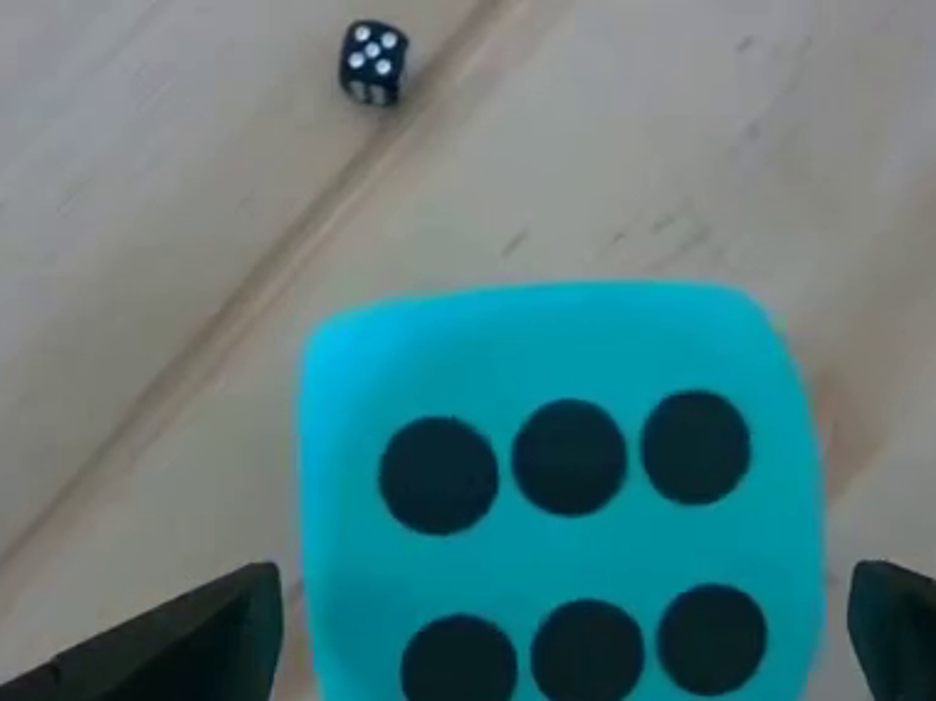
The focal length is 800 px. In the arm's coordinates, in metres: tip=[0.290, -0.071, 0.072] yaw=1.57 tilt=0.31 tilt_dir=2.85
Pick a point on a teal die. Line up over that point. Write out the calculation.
Teal die: pixel (556, 573)
Going straight down, the gripper lands at: (564, 579)
Gap right in the picture ≈ -0.001 m
Gap up in the picture ≈ 0.001 m
Picture right, in the arm's axes = (cos(yaw), sin(yaw)) = (cos(1.57), sin(1.57)) = (0.001, 1.000)
Picture up, in the arm's axes = (-sin(yaw), cos(yaw)) = (-1.000, 0.001)
Move = gap right × picture right + gap up × picture up = -0.001 × (0.001, 1.000) + 0.001 × (-1.000, 0.001) = (-0.001, -0.001) m
Target = tip + move = (0.290, -0.071) + (-0.001, -0.001) = (0.289, -0.072) m
Distance to move = √((-0.001)² + (-0.001)²) = 0.001 m
Lined up to begin with (within 0.02 m)? 0.001 < 0.02, so yes
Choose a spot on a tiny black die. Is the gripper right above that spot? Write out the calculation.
Tiny black die: pixel (369, 58)
Going straight down, the gripper lands at: (564, 579)
Gap right in the picture ≈ -0.032 m
Gap up in the picture ≈ 0.101 m
Picture right, in the arm's axes = (cos(yaw), sin(yaw)) = (cos(1.57), sin(1.57)) = (0.001, 1.000)
Picture up, in the arm's axes = (-sin(yaw), cos(yaw)) = (-1.000, 0.001)
Move = gap right × picture right + gap up × picture up = -0.032 × (0.001, 1.000) + 0.101 × (-1.000, 0.001) = (-0.101, -0.032) m
Target = tip + move = (0.290, -0.071) + (-0.101, -0.032) = (0.189, -0.103) m
Distance to move = √((-0.101)² + (-0.032)²) = 0.106 m
Lined up (within 0.02 m)? 0.106 ≥ 0.02, so no
